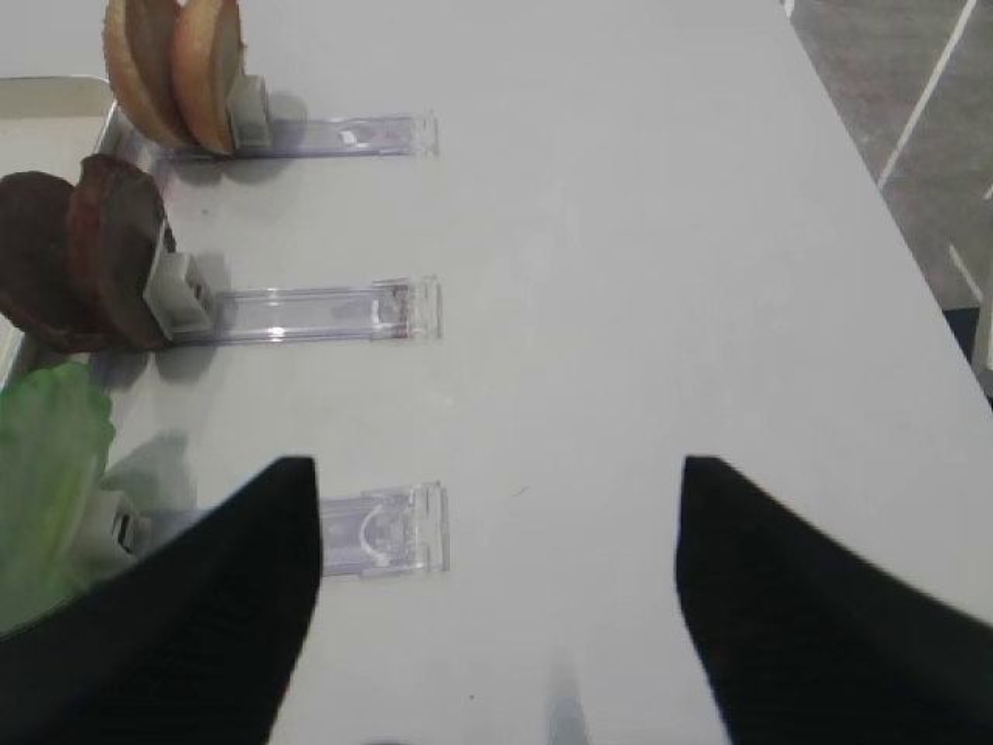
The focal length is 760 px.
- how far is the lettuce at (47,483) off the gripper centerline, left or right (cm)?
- Left 16.3 cm
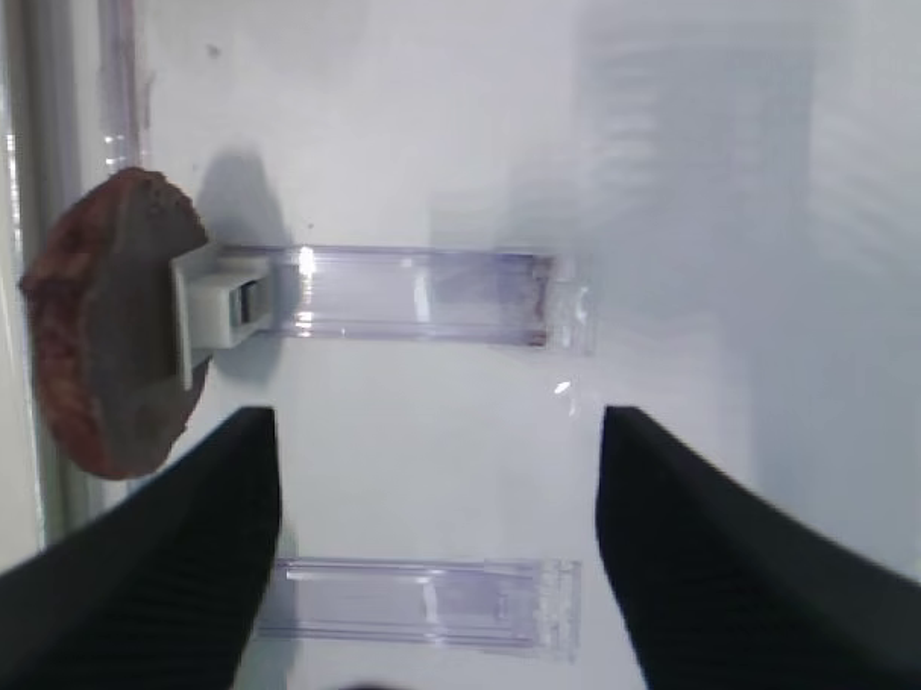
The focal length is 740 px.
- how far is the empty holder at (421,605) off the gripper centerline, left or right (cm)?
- Left 0.6 cm
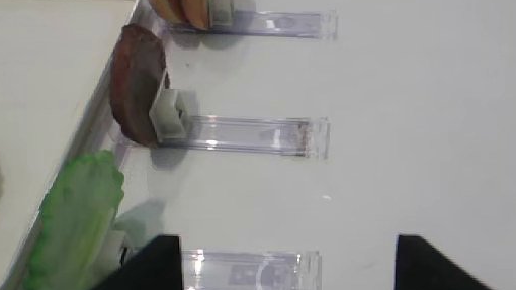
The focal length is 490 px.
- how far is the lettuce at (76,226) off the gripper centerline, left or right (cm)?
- Left 12.0 cm
